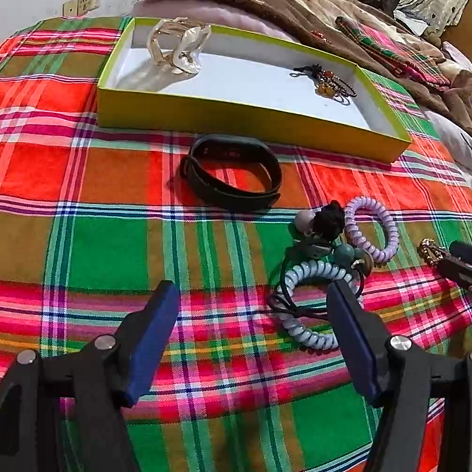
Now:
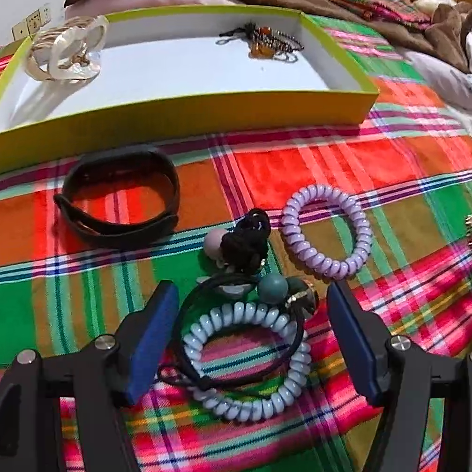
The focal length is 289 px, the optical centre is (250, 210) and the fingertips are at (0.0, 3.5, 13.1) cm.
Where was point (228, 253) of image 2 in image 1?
[319, 224]
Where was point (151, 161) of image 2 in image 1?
[258, 152]
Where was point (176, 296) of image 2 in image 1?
[275, 251]
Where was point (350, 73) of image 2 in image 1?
[390, 122]
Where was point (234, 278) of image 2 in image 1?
[320, 242]
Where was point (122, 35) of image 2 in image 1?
[216, 46]
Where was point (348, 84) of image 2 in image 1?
[388, 131]
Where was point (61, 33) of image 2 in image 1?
[188, 28]
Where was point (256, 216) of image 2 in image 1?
[336, 205]
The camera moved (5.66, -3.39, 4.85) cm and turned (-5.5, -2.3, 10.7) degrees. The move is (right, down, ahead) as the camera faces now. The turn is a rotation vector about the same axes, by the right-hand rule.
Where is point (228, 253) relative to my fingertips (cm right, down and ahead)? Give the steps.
Match in image 1: (319, 224)
Lens distortion: small
With the camera's turn undone = (319, 224) rotated by (5.5, 2.3, -10.7) degrees = (330, 182)
Parallax in x = 330 − 228 = 102 px
Pixels from centre = 330 − 250 = 80 px
Depth = (focal length × move right − pixels from centre × move ahead) / parallax = (289 × 5.66 − 80 × 4.85) / 102 = (1635.74 − 388) / 102 = 1247.74 / 102 = 12.2 cm
Right of the camera = (x − centre x) × depth / focal length = (228 − 250) × 12.2 / 289 = -0.9 cm
Down from the camera = (y − centre y) × depth / focal length = (253 − 210) × 12.2 / 289 = 1.8 cm
Offset = (right, down, depth) − fingertips = (-0.9, 1.8, 12.2) − (0.0, 3.5, 13.1) = (-0.9, -1.7, -0.9) cm
Between the fingers? maybe
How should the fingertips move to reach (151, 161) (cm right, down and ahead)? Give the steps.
Match in image 1: (258, 152)
Lens distortion: small
With the camera's turn undone = (258, 152) rotated by (5.5, 2.3, -10.7) degrees = (256, 121)
Parallax in x = 256 − 151 = 105 px
Pixels from centre = 256 − 250 = 6 px
Depth = (focal length × move right − pixels from centre × move ahead) / parallax = (289 × 5.66 − 6 × 4.85) / 105 = (1635.74 − 29.1) / 105 = 1606.64 / 105 = 15.3 cm
Right of the camera ≈ -5.6 cm
Down from the camera ≈ -2.8 cm
Offset = (right, down, depth) − fingertips = (-5.6, -2.8, 15.3) − (0.0, 3.5, 13.1) = (-5.6, -6.3, 2.2) cm
Between the fingers? no
